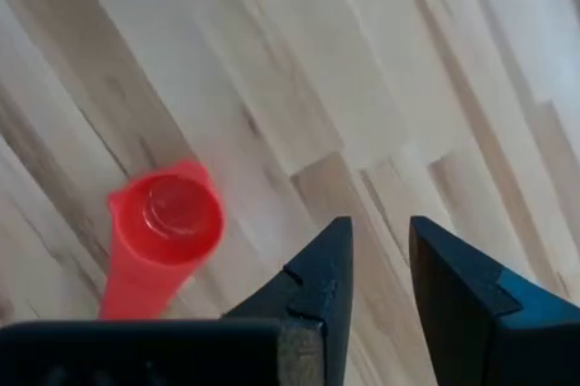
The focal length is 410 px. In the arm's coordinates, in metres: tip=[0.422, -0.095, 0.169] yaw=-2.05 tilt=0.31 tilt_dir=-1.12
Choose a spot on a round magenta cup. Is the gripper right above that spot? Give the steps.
Round magenta cup: pixel (163, 232)
Going straight down, the gripper lands at: (313, 161)
Gap right in the picture ≈ -0.097 m
Gap up in the picture ≈ -0.041 m
Picture right, in the arm's axes = (cos(yaw), sin(yaw)) = (cos(-2.05), sin(-2.05)) = (-0.461, -0.887)
Picture up, in the arm's axes = (-sin(yaw), cos(yaw)) = (0.887, -0.461)
Move = gap right × picture right + gap up × picture up = -0.097 × (-0.461, -0.887) + (-0.041) × (0.887, -0.461) = (0.008, 0.105) m
New position = tip + move = (0.422, -0.095) + (0.008, 0.105) = (0.430, 0.010) m
Distance to move = √(0.008² + 0.105²) = 0.105 m
Lined up (within 0.02 m)? 0.105 ≥ 0.02, so no
